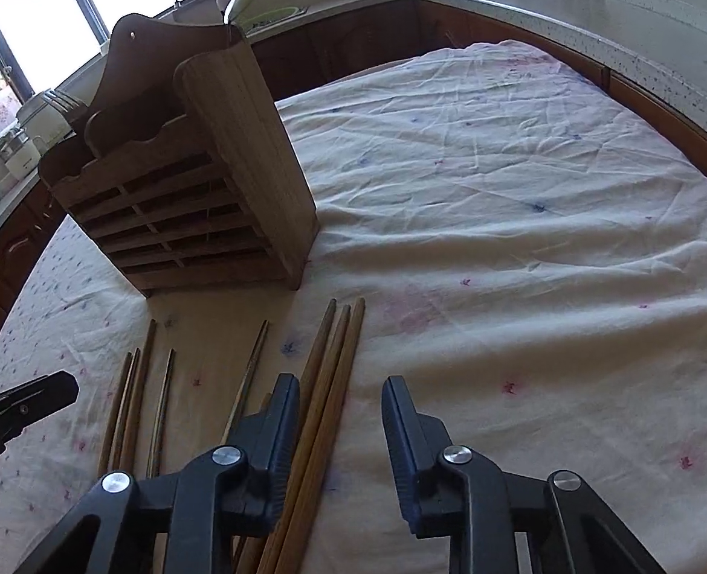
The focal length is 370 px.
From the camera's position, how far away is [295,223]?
215 millimetres

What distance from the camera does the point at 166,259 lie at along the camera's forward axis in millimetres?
216

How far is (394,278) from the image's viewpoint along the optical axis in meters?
0.198

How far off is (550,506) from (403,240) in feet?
0.550

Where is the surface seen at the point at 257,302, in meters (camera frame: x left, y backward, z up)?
(0.057, -0.218, -0.009)

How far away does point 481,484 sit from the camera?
6.8 centimetres

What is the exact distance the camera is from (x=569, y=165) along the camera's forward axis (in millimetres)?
217

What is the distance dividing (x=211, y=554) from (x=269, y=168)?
17.8cm

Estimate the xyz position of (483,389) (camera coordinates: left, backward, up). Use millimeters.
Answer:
(-54, -144, -42)

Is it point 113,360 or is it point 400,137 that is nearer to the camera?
point 113,360

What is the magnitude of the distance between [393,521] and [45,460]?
0.245 m

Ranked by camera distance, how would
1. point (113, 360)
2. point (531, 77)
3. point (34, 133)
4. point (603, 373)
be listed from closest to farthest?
point (603, 373) → point (113, 360) → point (531, 77) → point (34, 133)

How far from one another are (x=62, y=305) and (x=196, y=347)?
0.745 ft

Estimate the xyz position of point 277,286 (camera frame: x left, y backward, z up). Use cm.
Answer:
(4.5, -22.1, 0.0)

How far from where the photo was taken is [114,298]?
0.272m

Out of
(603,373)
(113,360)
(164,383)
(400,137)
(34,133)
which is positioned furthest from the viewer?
(34,133)

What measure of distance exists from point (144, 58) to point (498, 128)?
265 mm

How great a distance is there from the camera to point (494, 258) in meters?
0.186

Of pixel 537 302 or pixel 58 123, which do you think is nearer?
pixel 537 302

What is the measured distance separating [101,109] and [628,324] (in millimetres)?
337

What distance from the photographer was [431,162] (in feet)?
0.852

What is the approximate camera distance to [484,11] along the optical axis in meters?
0.488

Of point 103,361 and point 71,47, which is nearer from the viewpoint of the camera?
point 103,361
